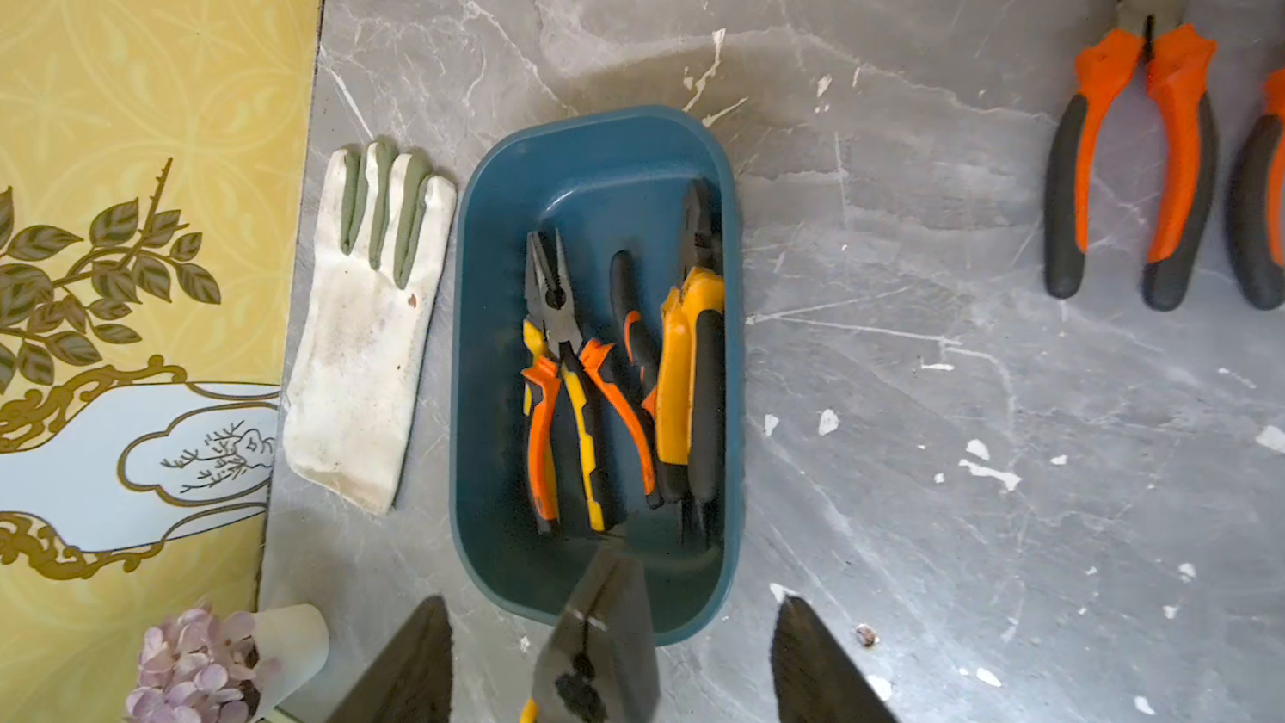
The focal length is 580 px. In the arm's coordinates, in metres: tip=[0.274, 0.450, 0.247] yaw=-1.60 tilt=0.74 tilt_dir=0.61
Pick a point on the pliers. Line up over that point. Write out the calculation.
Pliers: pixel (1146, 34)
Spot straight below the gripper: (821, 454)
Offset right in the image ≈ 0.138 m
Offset up in the image ≈ 0.176 m
Image right, in the arm's axes = (cos(yaw), sin(yaw)) = (cos(-1.60), sin(-1.60)) = (-0.029, -1.000)
Image up, in the arm's axes = (-sin(yaw), cos(yaw)) = (1.000, -0.029)
Move = offset right · image right + offset up · image up = 0.138 · (-0.029, -1.000) + 0.176 · (1.000, -0.029) = (0.172, -0.143) m
Target = tip + move = (0.274, 0.450) + (0.172, -0.143) = (0.446, 0.307) m
Distance to move = √(0.172² + (-0.143)²) = 0.224 m
Lined up before moving (within 0.02 m)? 0.224 ≥ 0.02, so no
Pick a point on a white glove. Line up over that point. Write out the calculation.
White glove: pixel (355, 372)
Spot straight below the gripper: (821, 454)
Offset right in the image ≈ -0.336 m
Offset up in the image ≈ 0.035 m
Image right, in the arm's axes = (cos(yaw), sin(yaw)) = (cos(-1.60), sin(-1.60)) = (-0.029, -1.000)
Image up, in the arm's axes = (-sin(yaw), cos(yaw)) = (1.000, -0.029)
Move = offset right · image right + offset up · image up = -0.336 · (-0.029, -1.000) + 0.035 · (1.000, -0.029) = (0.045, 0.335) m
Target = tip + move = (0.274, 0.450) + (0.045, 0.335) = (0.319, 0.785) m
Distance to move = √(0.045² + 0.335²) = 0.338 m
Lined up before moving (within 0.02 m)? 0.338 ≥ 0.02, so no
